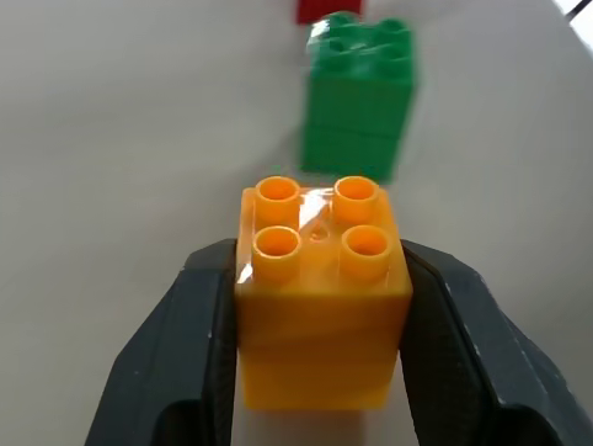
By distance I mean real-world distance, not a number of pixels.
The point at (281, 127) lies at a distance from the point at (191, 338) of about 12.3 cm.
The point at (404, 359) has a depth from the camera of 9.3 cm.
The point at (359, 169) lies at roughly 15.9 cm from the camera.
The extra depth of the point at (562, 10) over the point at (311, 256) is 15.6 cm.
By my estimate, the point at (281, 127) is 17.9 cm from the camera.
The point at (170, 348) sits 6.5 cm from the camera.
From where the picture was taken, the point at (191, 338) is about 6.7 cm away.
